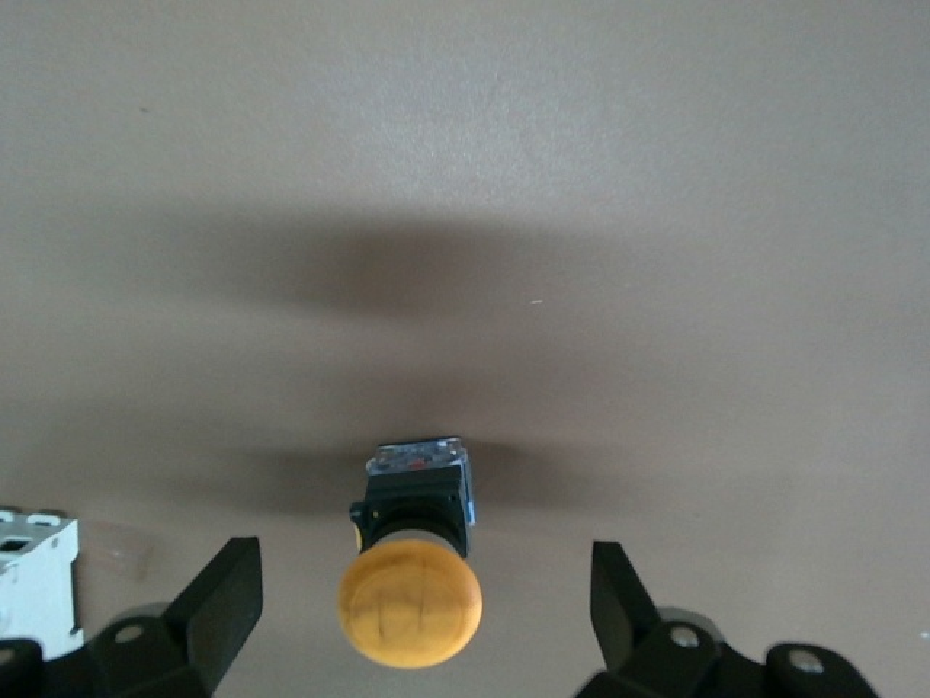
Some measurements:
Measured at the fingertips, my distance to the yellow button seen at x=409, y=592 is 2.2 cm.
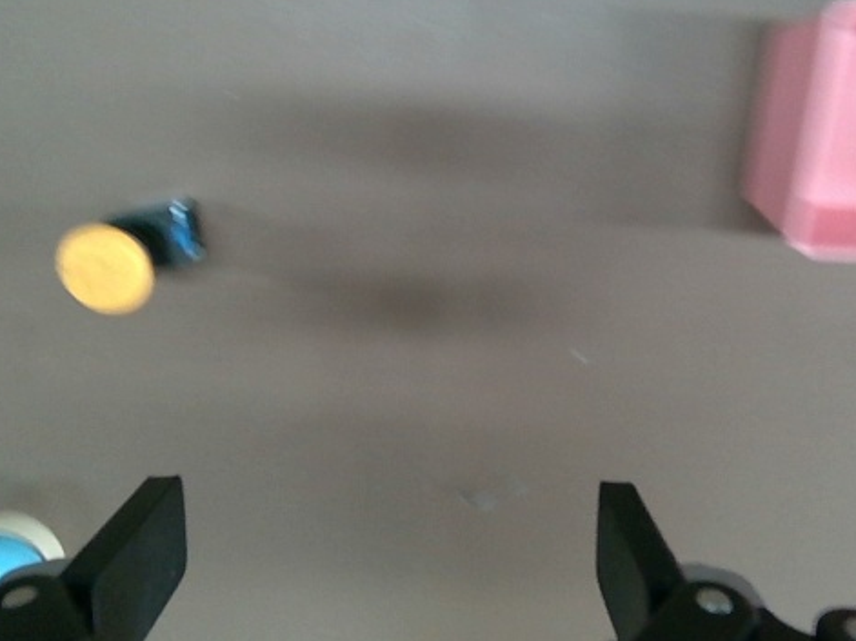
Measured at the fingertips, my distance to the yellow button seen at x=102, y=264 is 20.0 cm.
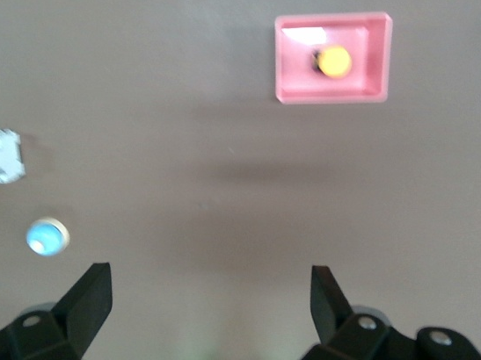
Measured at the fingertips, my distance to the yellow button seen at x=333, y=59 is 34.9 cm.
